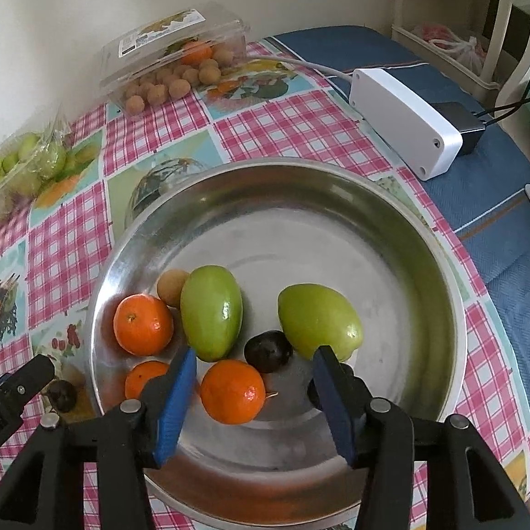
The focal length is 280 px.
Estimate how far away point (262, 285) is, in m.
0.185
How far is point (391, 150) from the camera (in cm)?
20.4
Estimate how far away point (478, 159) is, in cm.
18.8
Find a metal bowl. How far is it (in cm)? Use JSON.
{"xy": [345, 222], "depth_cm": 18.0}
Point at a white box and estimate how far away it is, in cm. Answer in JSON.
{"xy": [404, 121], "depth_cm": 17.2}
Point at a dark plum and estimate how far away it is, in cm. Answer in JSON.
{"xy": [267, 351], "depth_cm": 14.8}
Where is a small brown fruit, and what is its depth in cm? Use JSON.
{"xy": [170, 286], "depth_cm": 17.4}
